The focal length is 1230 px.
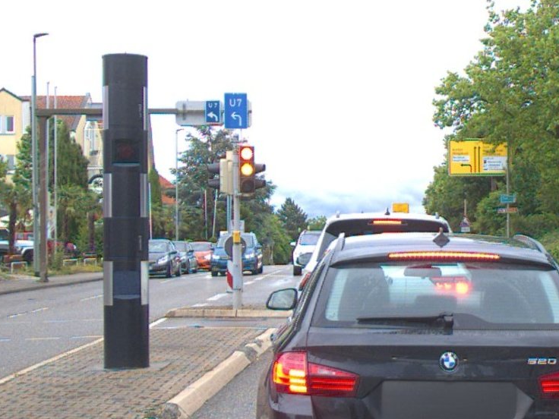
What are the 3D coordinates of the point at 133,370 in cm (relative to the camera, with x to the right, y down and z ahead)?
(-144, 152, 1239)

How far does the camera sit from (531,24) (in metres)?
53.4

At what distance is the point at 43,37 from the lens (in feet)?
156

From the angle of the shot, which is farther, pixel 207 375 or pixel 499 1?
pixel 499 1

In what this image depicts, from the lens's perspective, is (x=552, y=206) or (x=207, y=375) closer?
(x=207, y=375)

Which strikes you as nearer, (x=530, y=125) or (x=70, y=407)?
(x=70, y=407)

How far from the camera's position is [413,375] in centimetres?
533

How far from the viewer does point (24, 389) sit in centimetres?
1097

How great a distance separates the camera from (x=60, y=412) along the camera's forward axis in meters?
9.54

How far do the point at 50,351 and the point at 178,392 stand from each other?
5582 millimetres

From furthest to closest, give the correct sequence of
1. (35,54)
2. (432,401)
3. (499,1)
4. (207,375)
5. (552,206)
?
(552,206) → (499,1) → (35,54) → (207,375) → (432,401)

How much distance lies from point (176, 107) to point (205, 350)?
2839 centimetres

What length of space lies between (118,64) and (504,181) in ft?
178

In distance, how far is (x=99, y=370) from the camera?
12591 millimetres

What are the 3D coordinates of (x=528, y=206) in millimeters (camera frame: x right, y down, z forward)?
(13101, -178, 63756)

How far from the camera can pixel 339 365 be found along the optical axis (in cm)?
544

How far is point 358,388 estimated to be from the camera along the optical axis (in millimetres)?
5465

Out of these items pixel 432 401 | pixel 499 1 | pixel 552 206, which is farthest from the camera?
pixel 552 206

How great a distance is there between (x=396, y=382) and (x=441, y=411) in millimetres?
239

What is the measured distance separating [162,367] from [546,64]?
139ft

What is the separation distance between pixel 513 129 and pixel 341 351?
179ft

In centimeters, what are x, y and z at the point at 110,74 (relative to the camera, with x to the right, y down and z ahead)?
(-168, -130, 1263)

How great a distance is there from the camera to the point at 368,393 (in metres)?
5.41
